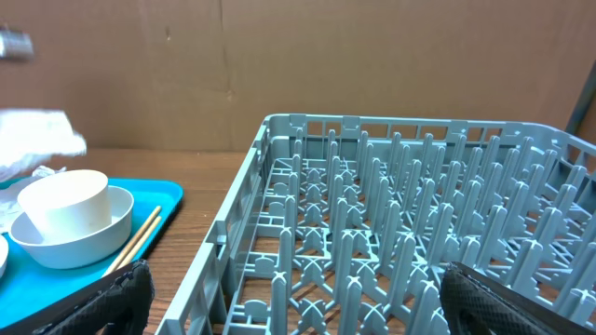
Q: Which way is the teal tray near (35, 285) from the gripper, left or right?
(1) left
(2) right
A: (1)
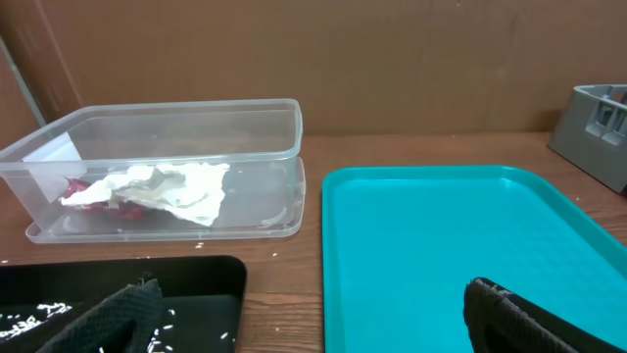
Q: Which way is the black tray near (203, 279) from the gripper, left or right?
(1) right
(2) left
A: (2)
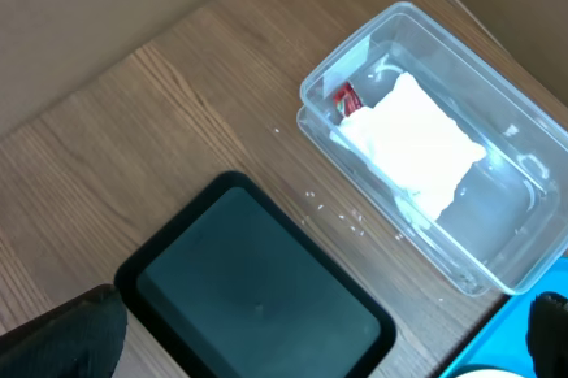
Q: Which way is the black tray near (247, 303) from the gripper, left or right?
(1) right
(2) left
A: (2)
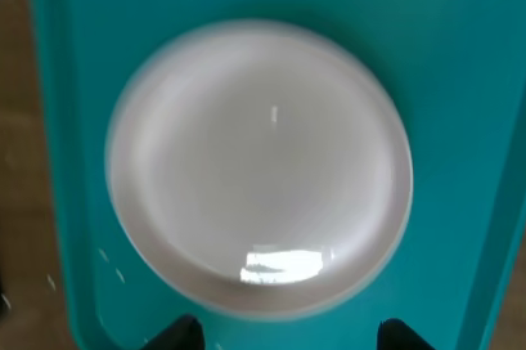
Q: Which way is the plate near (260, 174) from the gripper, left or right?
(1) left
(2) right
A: (1)
